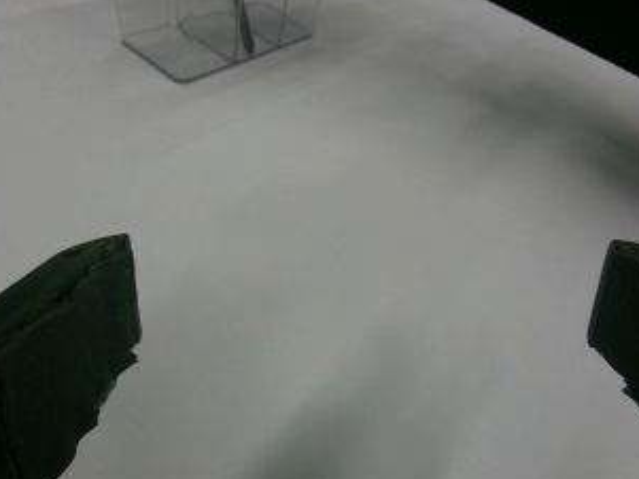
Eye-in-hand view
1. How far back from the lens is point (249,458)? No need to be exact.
Roughly 6 inches from the viewpoint.
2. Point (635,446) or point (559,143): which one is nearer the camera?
Point (635,446).
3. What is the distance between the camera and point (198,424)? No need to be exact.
I'd estimate 6 inches.
